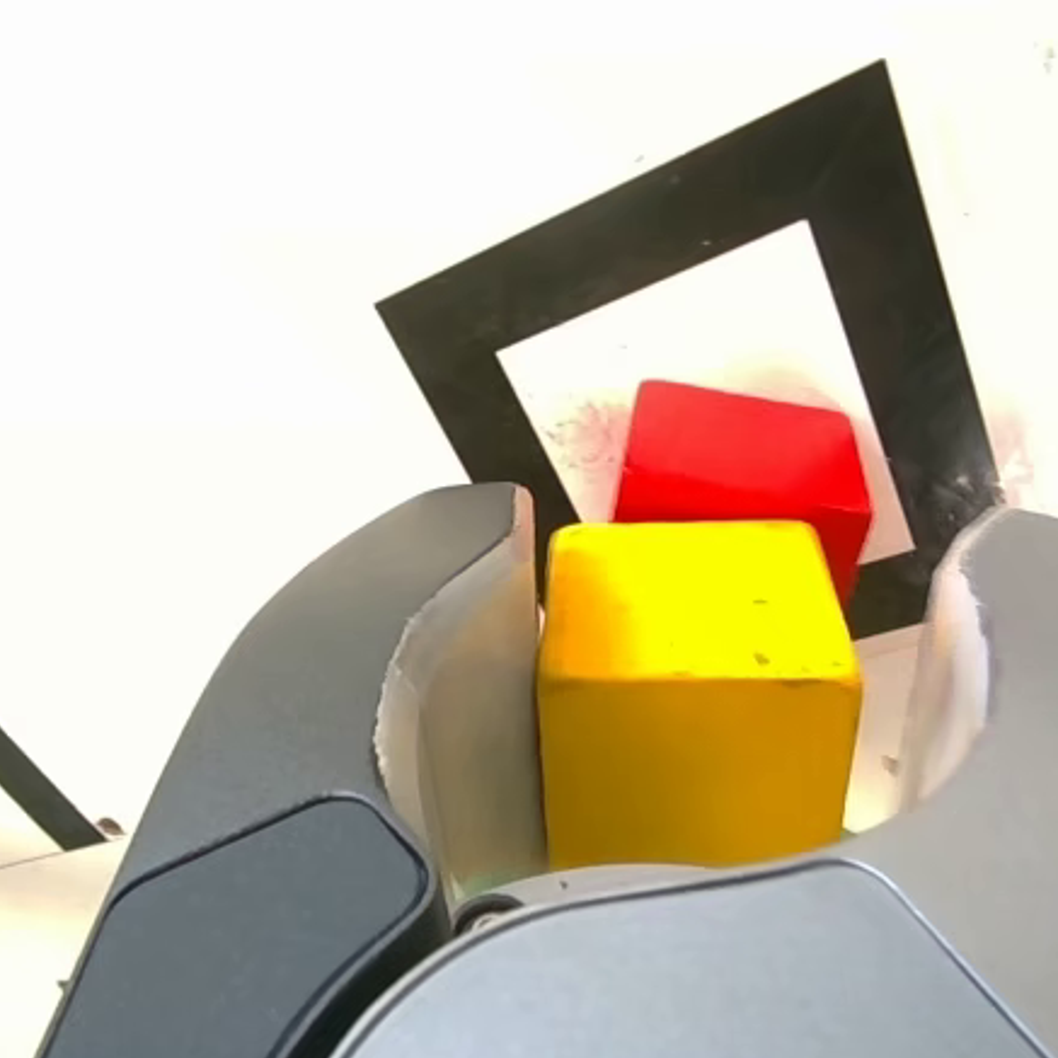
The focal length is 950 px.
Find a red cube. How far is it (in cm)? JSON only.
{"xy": [744, 461], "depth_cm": 15.7}
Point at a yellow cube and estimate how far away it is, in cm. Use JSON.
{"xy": [696, 691], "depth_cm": 11.1}
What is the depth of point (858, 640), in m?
0.206
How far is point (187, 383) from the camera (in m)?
0.201
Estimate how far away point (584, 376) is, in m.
0.184
